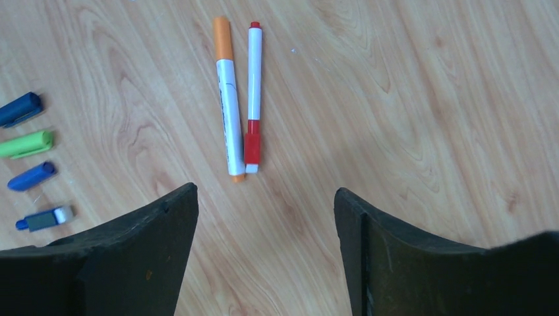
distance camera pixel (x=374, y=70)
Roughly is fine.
9 inches.
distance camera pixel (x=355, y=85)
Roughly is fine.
9 inches.
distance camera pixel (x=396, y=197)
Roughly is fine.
9 inches.
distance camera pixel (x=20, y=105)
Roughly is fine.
8 inches.
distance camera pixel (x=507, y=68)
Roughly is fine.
9 inches.
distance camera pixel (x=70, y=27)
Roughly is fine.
8 inches.
